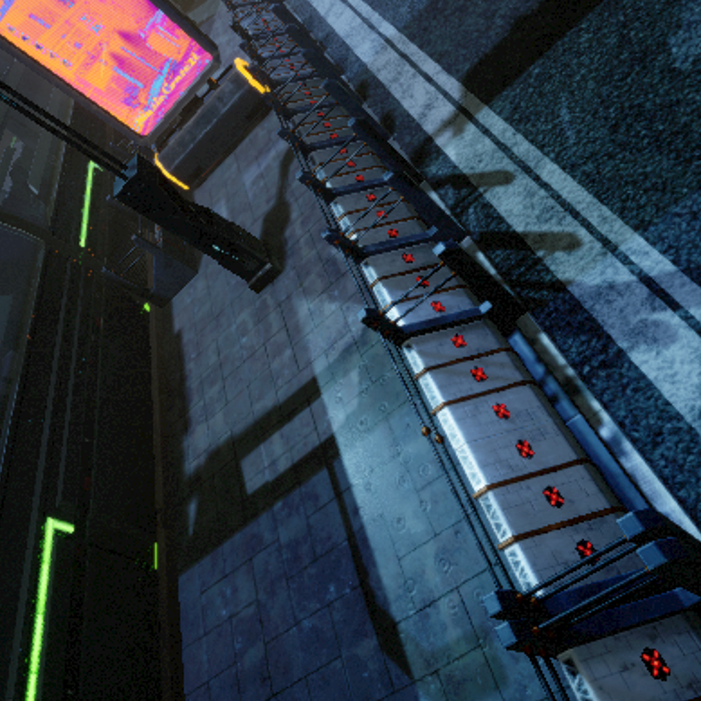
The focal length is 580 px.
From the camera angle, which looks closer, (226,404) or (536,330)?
(536,330)

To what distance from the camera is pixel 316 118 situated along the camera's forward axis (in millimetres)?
8124

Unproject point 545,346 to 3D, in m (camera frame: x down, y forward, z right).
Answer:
(-0.07, 5.12, 1.63)

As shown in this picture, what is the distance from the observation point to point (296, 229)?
832cm

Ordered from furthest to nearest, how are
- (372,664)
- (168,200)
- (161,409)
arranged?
(161,409), (168,200), (372,664)

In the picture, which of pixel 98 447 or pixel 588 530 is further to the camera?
pixel 98 447

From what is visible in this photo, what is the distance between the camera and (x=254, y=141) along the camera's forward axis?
1042 centimetres

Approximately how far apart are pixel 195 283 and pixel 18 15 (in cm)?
1246

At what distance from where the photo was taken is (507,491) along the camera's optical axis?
13.8ft

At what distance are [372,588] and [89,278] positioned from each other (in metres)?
6.78

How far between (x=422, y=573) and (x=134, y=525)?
3.99 meters

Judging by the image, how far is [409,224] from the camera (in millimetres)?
6244

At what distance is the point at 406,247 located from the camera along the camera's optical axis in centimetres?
598

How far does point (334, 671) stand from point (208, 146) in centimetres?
888

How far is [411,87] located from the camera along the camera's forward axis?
7869 millimetres

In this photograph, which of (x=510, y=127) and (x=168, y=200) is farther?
(x=168, y=200)

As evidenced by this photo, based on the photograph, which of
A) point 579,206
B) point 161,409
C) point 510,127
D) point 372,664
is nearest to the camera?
point 372,664

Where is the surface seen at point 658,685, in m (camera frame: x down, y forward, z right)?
(1.72, 3.45, 1.59)

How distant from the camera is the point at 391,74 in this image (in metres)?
8.33

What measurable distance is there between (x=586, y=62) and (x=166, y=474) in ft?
27.6

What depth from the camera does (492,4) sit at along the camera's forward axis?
743cm

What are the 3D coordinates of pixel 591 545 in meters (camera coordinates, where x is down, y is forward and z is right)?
(1.17, 3.92, 1.47)

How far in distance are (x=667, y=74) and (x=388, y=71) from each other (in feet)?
13.9
